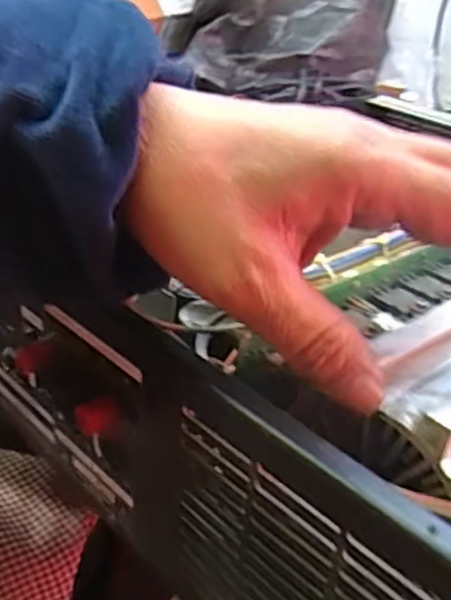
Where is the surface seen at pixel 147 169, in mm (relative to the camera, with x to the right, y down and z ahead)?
(-26, -42, 244)

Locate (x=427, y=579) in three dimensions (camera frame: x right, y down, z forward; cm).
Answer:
(6.1, 8.5, 20.3)

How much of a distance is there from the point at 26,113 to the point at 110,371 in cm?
11.7

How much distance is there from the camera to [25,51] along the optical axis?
0.255 meters

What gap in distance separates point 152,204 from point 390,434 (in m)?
0.125

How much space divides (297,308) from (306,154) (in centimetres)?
5.0

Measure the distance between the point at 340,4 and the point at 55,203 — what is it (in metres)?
0.957

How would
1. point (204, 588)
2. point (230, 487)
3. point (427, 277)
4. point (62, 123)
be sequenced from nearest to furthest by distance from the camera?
1. point (62, 123)
2. point (230, 487)
3. point (204, 588)
4. point (427, 277)

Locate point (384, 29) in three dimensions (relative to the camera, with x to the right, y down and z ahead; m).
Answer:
(0.227, -0.377, 1.088)

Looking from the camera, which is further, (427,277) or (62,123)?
(427,277)

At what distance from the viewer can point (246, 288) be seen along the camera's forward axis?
23.7 cm

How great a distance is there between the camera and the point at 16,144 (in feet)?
0.785

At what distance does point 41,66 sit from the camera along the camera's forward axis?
0.254 m

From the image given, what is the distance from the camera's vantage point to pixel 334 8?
1080mm

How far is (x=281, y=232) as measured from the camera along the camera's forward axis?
0.243 meters

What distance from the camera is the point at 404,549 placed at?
20.9cm

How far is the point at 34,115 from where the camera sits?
24.5 cm

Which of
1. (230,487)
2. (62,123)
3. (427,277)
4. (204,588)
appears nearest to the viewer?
(62,123)

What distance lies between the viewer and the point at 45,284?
275mm

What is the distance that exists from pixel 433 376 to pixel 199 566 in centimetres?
13.4

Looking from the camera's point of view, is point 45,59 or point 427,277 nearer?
point 45,59
